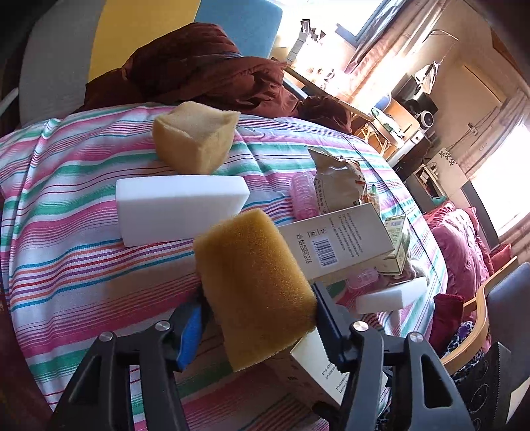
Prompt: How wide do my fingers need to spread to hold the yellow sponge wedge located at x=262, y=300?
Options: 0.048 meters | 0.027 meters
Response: 0.048 meters

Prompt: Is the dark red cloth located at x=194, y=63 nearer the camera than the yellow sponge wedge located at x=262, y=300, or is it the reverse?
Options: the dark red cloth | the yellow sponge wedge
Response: the yellow sponge wedge

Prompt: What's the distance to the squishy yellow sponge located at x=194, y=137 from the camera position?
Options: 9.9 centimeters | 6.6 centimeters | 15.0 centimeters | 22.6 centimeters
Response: 15.0 centimeters

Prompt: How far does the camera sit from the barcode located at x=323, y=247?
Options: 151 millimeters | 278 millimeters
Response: 151 millimeters

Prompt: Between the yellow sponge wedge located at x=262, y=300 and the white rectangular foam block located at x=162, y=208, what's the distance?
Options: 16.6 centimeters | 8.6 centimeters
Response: 8.6 centimeters

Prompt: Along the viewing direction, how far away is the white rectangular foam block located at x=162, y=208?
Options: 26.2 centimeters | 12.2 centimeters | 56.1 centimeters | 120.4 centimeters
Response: 12.2 centimeters

